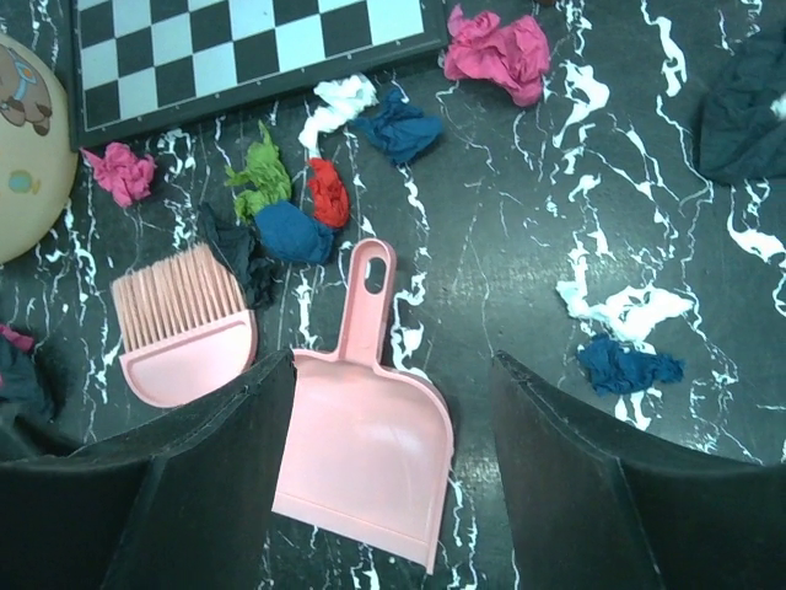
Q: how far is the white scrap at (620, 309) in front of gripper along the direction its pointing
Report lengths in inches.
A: 4.2 inches
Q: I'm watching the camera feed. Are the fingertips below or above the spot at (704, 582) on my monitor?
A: above
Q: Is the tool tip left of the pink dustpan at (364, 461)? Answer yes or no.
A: no
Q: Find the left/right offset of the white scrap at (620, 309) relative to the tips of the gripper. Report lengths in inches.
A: 5.6 inches right
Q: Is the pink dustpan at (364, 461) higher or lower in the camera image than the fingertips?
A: lower
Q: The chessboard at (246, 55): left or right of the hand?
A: left
